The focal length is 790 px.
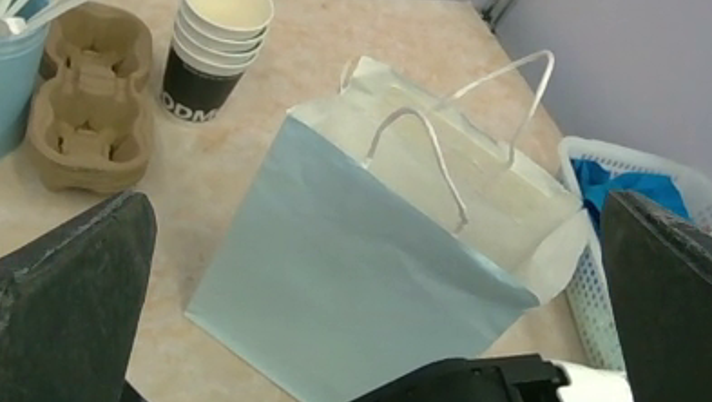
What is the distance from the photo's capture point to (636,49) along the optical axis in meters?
1.097

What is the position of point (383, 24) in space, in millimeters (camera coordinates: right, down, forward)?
(40, -256, 1114)

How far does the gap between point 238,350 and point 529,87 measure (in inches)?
26.28

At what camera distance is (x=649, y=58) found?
108.0 centimetres

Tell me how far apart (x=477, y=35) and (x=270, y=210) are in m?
0.727

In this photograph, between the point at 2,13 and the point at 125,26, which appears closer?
the point at 2,13

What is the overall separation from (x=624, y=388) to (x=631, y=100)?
0.855 metres

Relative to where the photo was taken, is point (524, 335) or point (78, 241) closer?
point (78, 241)

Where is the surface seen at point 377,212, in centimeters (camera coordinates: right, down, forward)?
(1.5, 0.7, 54.0)

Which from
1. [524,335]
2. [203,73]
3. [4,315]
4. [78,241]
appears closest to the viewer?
[4,315]

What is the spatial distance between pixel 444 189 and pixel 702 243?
0.540 m

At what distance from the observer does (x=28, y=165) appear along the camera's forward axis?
73.5 cm

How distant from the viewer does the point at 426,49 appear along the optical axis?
112.4cm

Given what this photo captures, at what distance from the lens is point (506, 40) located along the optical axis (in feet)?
4.279

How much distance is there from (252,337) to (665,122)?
68.2 cm

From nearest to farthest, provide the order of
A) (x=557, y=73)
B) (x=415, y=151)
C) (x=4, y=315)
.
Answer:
1. (x=4, y=315)
2. (x=415, y=151)
3. (x=557, y=73)

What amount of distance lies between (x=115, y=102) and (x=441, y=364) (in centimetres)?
51.7

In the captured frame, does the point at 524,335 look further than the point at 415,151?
Yes

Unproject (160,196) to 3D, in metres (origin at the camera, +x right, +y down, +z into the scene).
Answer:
(-0.191, -0.006, 0.776)

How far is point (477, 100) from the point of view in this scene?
3.625 feet

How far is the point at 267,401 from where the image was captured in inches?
27.62

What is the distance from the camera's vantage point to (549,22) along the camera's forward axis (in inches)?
48.15

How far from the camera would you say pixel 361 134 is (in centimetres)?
62.7
